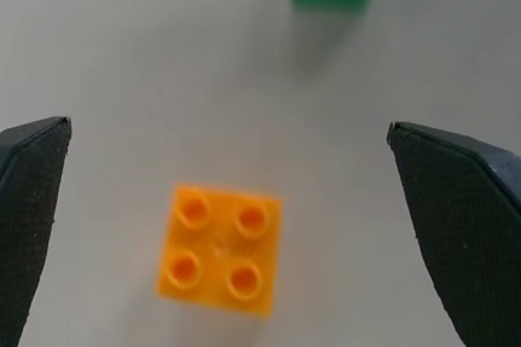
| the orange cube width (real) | 0.033 m |
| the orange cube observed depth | 0.136 m |
